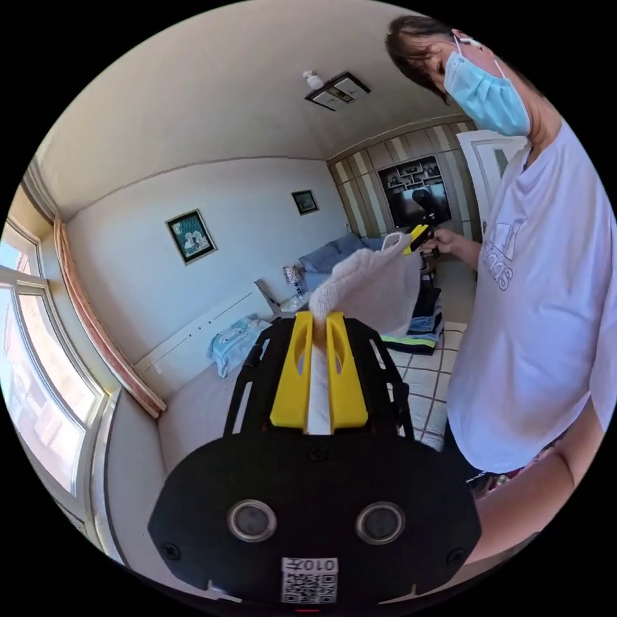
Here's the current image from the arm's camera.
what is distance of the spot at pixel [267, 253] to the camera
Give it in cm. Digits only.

285

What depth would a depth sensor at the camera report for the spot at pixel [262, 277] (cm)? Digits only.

280

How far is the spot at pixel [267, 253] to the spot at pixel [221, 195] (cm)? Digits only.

124

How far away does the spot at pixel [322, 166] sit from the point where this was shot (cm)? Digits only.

361

